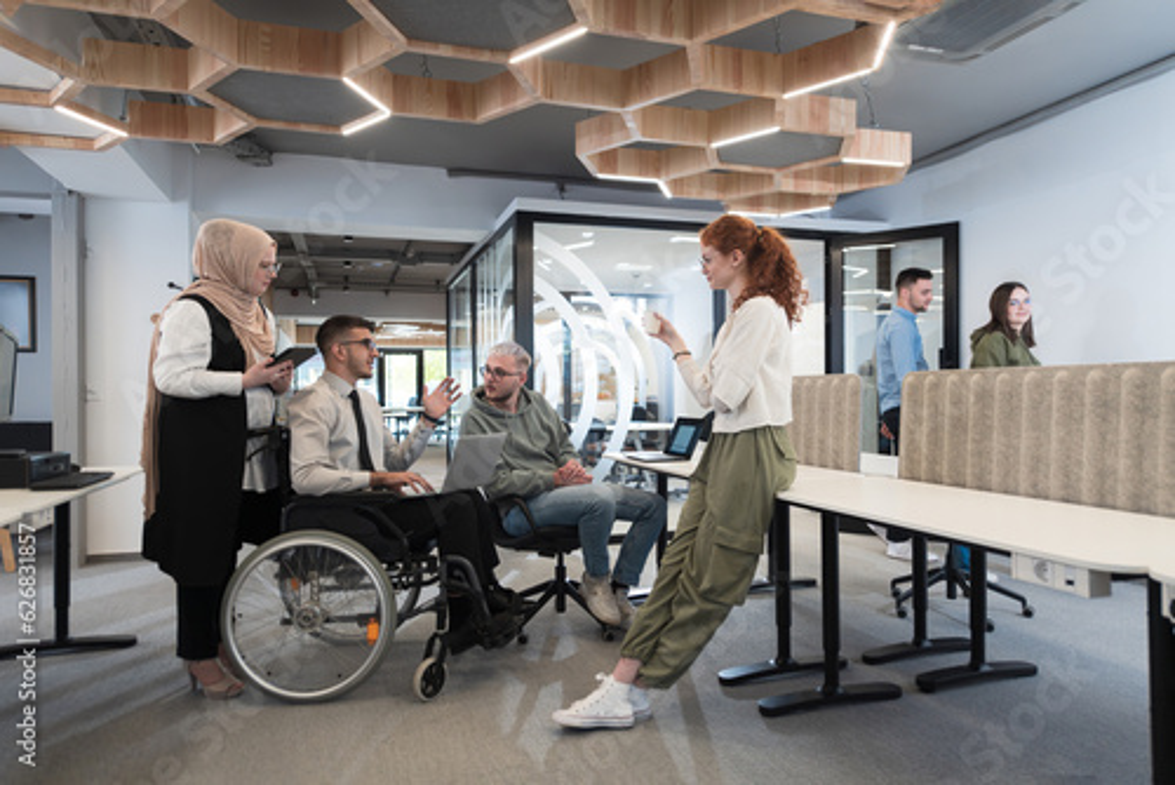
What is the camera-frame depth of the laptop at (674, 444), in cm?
346.1
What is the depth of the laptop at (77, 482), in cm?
233.8
